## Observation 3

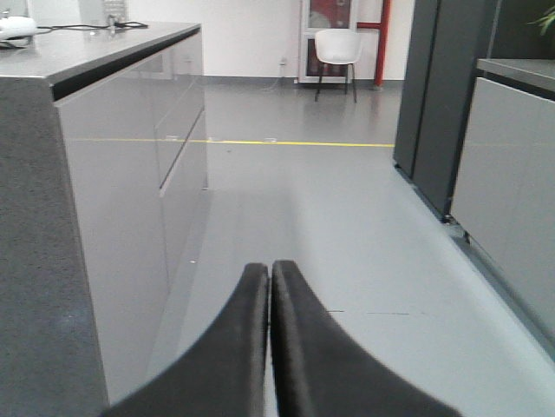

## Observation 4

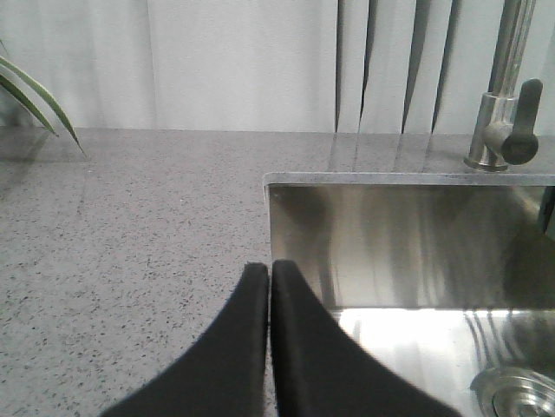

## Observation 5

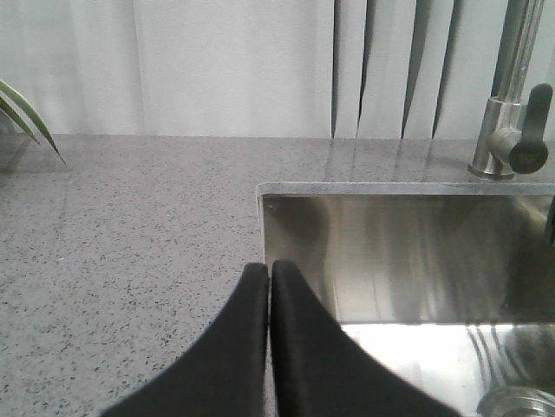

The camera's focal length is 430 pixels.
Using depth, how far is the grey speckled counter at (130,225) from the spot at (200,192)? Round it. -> 0.1m
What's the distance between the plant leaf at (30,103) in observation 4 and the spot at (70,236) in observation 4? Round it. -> 0.4m
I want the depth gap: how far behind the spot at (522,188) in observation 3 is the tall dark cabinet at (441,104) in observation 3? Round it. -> 0.7m
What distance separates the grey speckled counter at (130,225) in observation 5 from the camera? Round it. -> 0.4m
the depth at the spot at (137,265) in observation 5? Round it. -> 0.3m
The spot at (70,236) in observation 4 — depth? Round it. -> 0.4m
